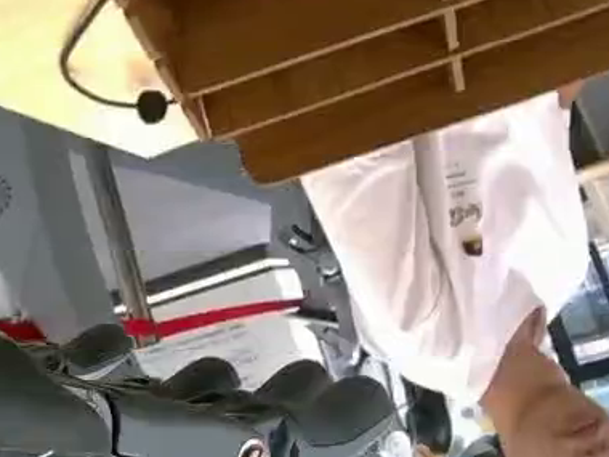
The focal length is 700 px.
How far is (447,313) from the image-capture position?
2.816 ft

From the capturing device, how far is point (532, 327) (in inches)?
37.12

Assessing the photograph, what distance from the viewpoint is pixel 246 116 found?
11.18 inches

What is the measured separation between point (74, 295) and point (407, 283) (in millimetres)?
871

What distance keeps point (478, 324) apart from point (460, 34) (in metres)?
0.656

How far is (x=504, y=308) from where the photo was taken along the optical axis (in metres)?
0.907

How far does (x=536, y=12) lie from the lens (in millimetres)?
273

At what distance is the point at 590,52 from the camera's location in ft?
0.962

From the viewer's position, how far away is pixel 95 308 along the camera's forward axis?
4.911ft

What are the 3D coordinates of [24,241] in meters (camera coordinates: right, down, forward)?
(-0.604, 0.028, 1.435)

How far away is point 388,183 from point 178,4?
525 mm

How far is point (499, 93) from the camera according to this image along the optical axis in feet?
0.978

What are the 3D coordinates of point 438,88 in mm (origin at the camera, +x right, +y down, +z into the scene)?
(55, -59, 301)

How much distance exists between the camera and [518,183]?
3.050 ft

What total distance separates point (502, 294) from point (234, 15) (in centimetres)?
71.1

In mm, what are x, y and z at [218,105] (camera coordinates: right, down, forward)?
(-36, -52, 285)
